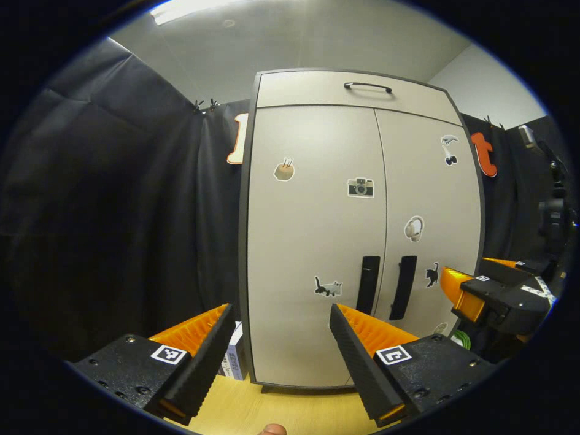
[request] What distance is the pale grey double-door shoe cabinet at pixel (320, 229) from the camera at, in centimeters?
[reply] I'd say 33.9 centimeters.
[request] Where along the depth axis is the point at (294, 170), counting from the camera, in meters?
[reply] That's 0.349 meters.
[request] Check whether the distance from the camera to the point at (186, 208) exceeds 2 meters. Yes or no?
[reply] no
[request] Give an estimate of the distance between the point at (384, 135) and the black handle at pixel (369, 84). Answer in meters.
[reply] The distance is about 0.168 meters.
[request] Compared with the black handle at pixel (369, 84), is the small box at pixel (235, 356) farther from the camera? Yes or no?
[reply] yes
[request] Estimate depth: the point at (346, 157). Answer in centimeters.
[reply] Approximately 33.7 centimeters.
